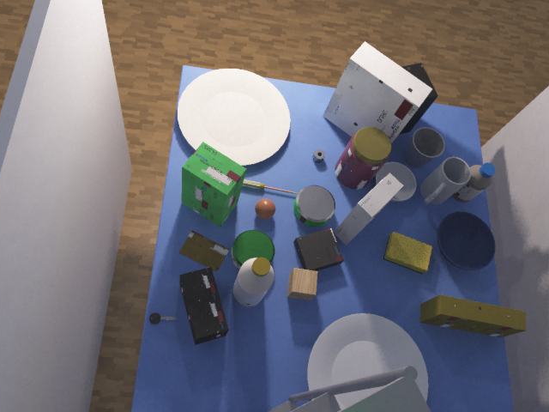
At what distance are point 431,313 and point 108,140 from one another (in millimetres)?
851

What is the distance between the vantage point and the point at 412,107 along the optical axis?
1013mm

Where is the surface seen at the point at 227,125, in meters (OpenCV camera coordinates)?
(-0.104, -0.179, 1.152)

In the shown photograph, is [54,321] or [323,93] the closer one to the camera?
[54,321]

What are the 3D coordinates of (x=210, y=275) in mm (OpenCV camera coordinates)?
(-117, 126, 946)

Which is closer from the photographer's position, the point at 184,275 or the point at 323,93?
the point at 184,275

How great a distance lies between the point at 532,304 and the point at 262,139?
2.391 ft

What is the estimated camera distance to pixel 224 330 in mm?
912

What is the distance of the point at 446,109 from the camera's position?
128.2cm

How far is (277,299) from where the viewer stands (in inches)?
40.32

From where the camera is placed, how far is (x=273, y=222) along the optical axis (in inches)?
42.73

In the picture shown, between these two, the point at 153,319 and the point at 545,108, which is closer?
the point at 153,319

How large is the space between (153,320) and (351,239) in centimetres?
41.9

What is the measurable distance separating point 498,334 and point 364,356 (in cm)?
28.7

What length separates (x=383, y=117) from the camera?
1.084 meters

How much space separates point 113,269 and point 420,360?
38.48 inches

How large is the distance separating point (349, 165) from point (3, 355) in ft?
2.306

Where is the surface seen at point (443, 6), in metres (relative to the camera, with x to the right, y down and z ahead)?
(0.749, -0.886, 2.282)

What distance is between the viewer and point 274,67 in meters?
1.995

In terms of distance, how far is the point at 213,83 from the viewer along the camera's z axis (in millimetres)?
1179

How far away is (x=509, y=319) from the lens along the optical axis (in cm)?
99.4
